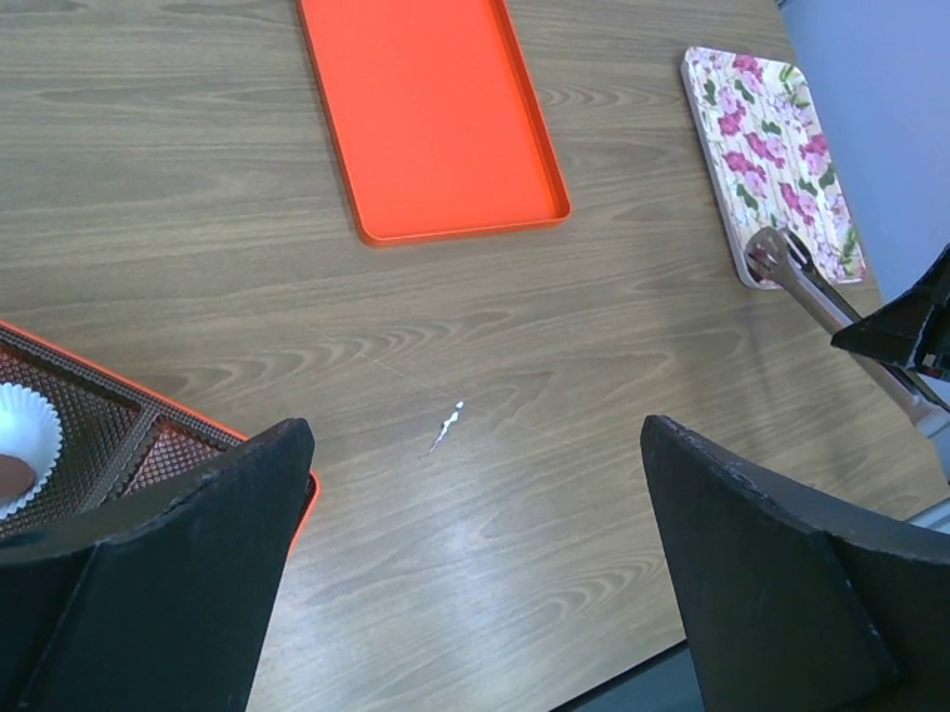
Pulling the paper cup to centre it in the picture: is the leading edge its right or left side?
A. right B. left
A
I want a half-size crop that includes the paper cup. Which half do I discard, right or left?
A. left B. right
B
